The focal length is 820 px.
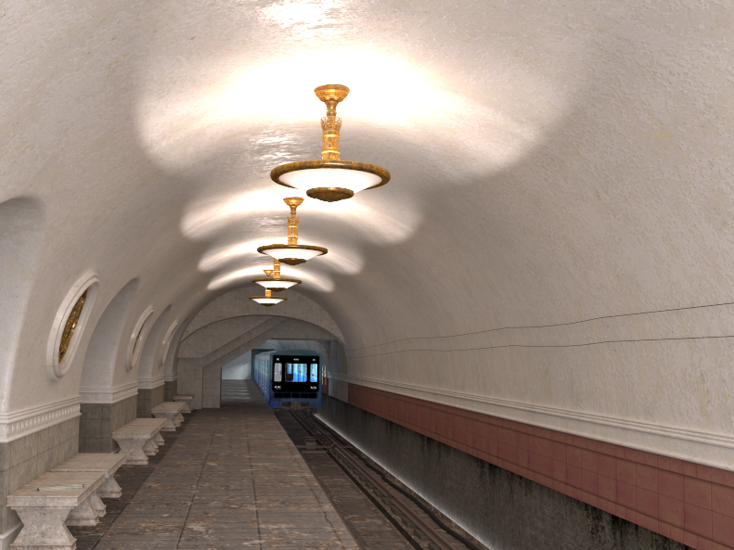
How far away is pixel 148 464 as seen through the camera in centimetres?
1297

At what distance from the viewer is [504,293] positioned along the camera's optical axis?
33.5 ft

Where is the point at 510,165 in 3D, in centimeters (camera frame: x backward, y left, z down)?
(-753, -129, -98)

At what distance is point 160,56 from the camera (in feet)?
17.3

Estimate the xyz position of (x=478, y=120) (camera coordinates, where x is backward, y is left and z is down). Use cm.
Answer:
(-701, -93, -130)

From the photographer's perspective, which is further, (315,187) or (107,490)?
(107,490)

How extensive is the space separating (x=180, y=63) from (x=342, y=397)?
23.2 m

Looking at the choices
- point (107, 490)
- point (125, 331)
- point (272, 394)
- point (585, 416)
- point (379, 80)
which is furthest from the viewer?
point (272, 394)

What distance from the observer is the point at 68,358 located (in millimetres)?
8926

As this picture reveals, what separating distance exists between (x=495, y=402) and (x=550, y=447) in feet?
6.70

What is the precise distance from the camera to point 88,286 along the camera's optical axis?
27.8ft

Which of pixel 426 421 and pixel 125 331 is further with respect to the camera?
pixel 426 421

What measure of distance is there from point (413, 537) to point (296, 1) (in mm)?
9691

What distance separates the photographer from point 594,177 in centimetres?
664

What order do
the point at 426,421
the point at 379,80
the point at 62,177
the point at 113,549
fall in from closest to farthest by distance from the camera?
1. the point at 62,177
2. the point at 379,80
3. the point at 113,549
4. the point at 426,421

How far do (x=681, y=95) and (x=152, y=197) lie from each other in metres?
5.42

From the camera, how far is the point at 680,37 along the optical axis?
183 inches

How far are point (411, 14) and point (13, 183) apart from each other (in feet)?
9.19

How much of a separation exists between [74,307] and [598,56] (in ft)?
19.5

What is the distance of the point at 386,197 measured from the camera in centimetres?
1058

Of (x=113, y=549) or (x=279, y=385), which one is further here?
(x=279, y=385)

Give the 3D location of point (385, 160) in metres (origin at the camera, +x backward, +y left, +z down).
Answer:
(-9.06, -0.20, -1.25)

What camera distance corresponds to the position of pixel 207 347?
26.3 m
